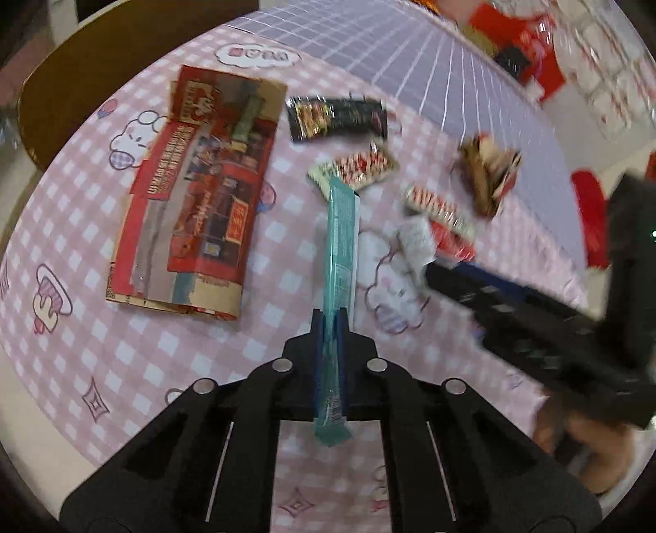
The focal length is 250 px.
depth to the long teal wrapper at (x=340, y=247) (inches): 5.4
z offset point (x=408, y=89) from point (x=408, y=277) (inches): 3.4
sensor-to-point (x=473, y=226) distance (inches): 9.1
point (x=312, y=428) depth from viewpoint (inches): 5.3
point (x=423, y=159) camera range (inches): 9.3
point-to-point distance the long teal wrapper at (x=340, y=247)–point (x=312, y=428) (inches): 4.6
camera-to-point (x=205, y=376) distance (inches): 4.9
